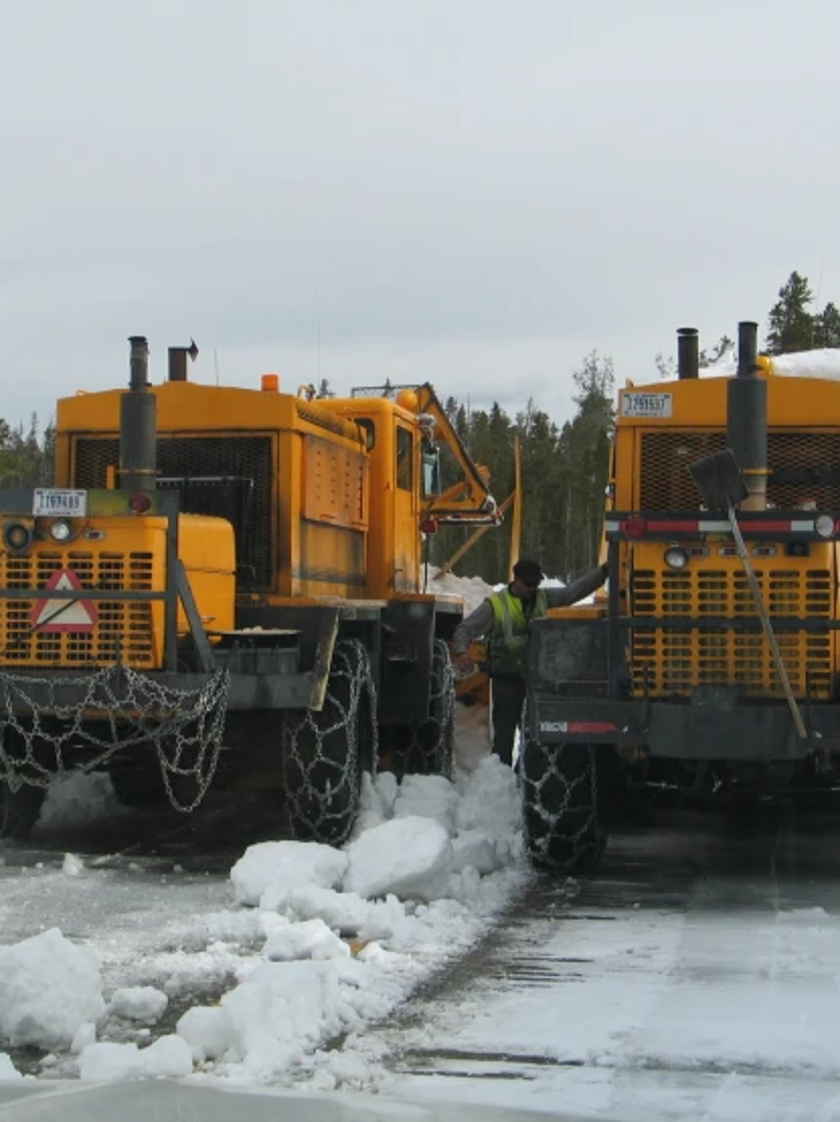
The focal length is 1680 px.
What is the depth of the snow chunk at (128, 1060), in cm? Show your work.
Opposite edges: (76, 1061), (193, 1054)
Actual size ≈ 38.1 cm
Size in pixels = √((193 − 76)² + (1061 − 1054)²) = 117 px
Distance from the camera = focal length × actual size ÷ size in pixels = 1680 × 38.1 ÷ 117 = 547.1 cm
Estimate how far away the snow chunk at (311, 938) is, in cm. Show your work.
Opposite edges: (261, 948), (348, 944)
Actual size ≈ 38.7 cm
Size in pixels = √((348 − 261)² + (948 − 944)²) = 87 px
Distance from the camera = focal length × actual size ÷ size in pixels = 1680 × 38.7 ÷ 87 = 747.3 cm
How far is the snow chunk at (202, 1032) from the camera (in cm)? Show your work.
Opposite edges: (176, 1032), (236, 1032)
Actual size ≈ 20.5 cm
Size in pixels = 236 − 176 = 60 px
Distance from the camera = focal length × actual size ÷ size in pixels = 1680 × 20.5 ÷ 60 = 574.0 cm
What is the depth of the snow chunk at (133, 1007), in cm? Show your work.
Opposite edges: (107, 1005), (168, 1005)
Actual size ≈ 22.8 cm
Size in pixels = 168 − 107 = 61 px
Distance from the camera = focal length × actual size ÷ size in pixels = 1680 × 22.8 ÷ 61 = 627.9 cm
